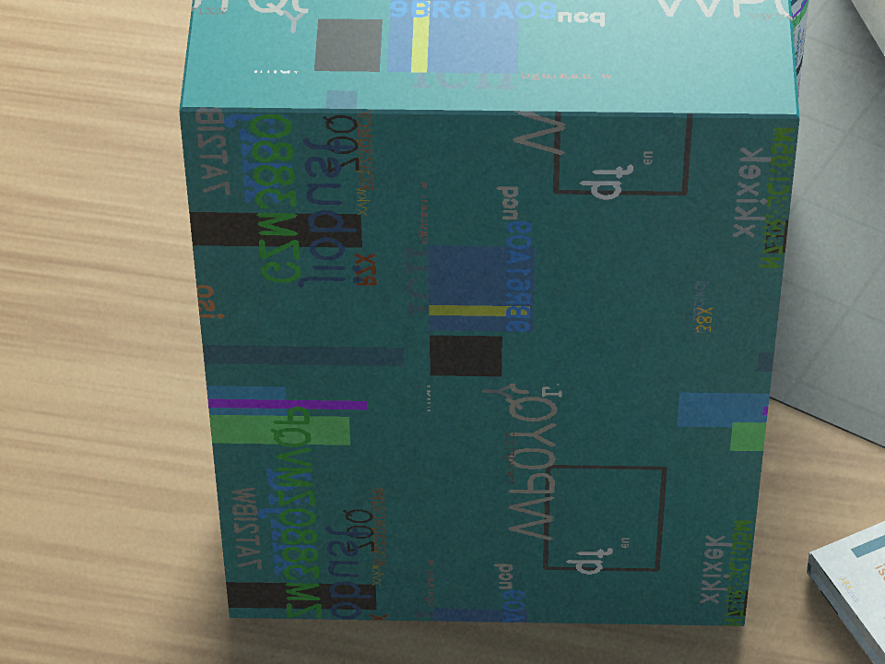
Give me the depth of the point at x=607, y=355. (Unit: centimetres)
82.5
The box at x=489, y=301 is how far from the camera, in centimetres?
81.0
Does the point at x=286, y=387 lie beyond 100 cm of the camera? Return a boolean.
False
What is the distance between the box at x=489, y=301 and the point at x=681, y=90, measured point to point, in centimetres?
8.4
